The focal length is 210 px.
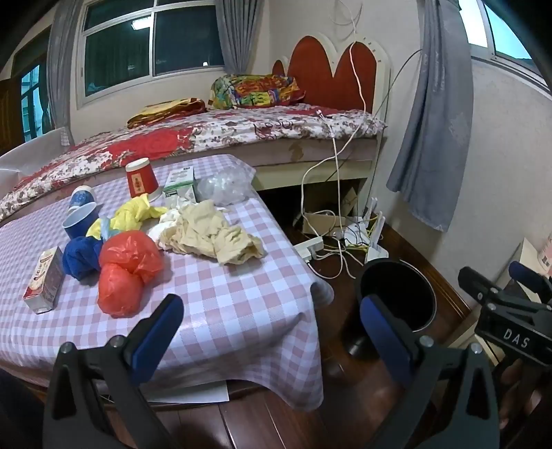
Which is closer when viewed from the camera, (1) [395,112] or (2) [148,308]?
(2) [148,308]

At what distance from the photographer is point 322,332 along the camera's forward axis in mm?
609

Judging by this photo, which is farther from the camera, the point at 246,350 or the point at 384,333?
the point at 246,350

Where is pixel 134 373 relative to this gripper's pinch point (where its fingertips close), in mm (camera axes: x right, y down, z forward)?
(-51, 17, -76)

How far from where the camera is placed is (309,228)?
0.952m

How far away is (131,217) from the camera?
26.9 centimetres

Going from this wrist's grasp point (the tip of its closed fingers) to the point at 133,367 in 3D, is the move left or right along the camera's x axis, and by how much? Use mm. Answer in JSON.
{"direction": "left", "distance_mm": 51}

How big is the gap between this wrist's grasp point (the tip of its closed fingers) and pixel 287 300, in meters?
0.080

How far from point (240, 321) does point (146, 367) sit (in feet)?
0.425

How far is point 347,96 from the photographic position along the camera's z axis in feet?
2.903

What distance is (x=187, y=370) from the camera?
19.5 cm

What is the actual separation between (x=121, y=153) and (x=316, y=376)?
75.8 cm

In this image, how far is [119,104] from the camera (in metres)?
1.408

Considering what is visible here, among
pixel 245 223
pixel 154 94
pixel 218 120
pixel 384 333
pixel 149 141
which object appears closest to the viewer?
pixel 384 333

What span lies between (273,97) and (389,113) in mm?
807

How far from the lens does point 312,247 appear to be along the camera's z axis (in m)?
0.857

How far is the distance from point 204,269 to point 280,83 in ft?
4.918

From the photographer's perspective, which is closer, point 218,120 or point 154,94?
point 218,120

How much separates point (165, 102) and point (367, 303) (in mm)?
1562

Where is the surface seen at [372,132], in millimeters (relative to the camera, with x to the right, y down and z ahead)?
(440, -445, 753)

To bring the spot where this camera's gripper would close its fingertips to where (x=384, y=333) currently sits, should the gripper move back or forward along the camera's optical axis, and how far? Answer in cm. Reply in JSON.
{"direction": "back", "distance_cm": 5.2}

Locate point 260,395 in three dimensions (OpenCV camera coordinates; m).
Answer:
(-0.025, 0.428, 0.450)

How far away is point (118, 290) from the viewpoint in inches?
6.50

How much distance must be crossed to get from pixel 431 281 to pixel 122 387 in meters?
1.024

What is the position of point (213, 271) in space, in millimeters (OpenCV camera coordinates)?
(-64, 41, 233)

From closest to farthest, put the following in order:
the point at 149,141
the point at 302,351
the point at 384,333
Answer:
the point at 384,333
the point at 302,351
the point at 149,141

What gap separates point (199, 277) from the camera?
22.6 cm
